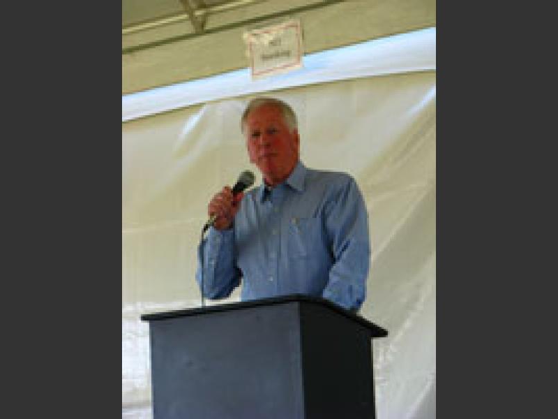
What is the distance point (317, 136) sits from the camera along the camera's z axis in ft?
26.7

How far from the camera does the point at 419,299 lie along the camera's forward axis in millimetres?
7371

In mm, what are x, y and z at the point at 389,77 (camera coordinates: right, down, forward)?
(467, -555, 7859)

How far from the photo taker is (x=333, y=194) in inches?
248

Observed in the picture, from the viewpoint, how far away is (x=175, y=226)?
28.5ft

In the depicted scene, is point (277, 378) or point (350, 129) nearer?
point (277, 378)

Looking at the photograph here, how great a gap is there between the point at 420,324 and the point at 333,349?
2474 mm

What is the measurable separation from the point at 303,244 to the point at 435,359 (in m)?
1.23

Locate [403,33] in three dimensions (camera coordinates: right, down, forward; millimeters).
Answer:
(519, -731, 7758)

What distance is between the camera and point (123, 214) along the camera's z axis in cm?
888

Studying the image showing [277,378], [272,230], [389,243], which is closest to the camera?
[277,378]

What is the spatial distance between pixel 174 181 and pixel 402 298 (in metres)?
1.70

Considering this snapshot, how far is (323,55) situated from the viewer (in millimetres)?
8109

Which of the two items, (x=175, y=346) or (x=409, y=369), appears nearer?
(x=175, y=346)

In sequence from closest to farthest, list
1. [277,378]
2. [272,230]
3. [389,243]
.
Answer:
[277,378] < [272,230] < [389,243]

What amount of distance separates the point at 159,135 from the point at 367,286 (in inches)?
68.9

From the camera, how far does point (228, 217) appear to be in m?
6.31

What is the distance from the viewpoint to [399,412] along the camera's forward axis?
7.30 metres

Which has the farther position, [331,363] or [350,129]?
[350,129]

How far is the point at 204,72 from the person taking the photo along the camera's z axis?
8.65 metres

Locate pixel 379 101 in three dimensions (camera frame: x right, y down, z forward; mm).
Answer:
(427, -457, 7894)

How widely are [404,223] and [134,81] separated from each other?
2.01 metres

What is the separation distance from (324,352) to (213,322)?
0.29m
